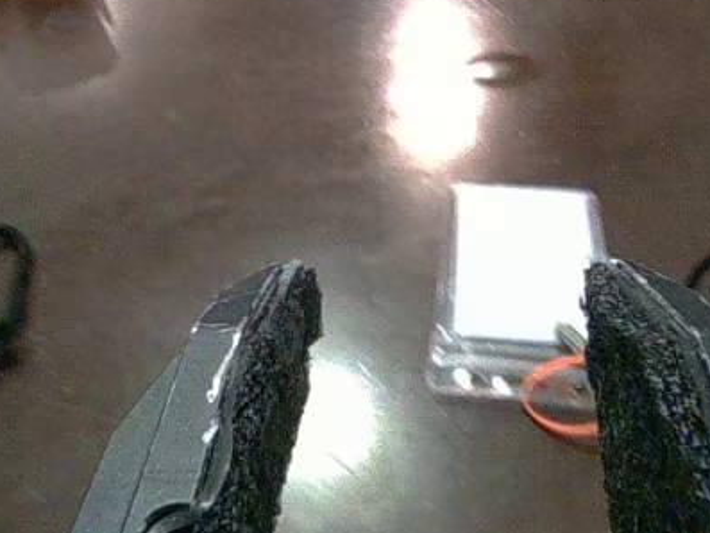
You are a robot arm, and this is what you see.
Estimate depth: the white card at [514, 265]. Round it. Answer: 11in
The surface at [355, 380] is how far from the surface at [285, 408]? Round it. Answer: 6in
Distance of the surface at [181, 179] relative to the white card at [514, 265]? Round it. Answer: 6in
How far from the surface at [313, 210] is the surface at [519, 431]? Round it. Answer: 5in
Camera-to-surface at [467, 99] range? Round it. Answer: 14in
Guess how far the surface at [181, 179] is from the lens. Round it. Answer: 13in
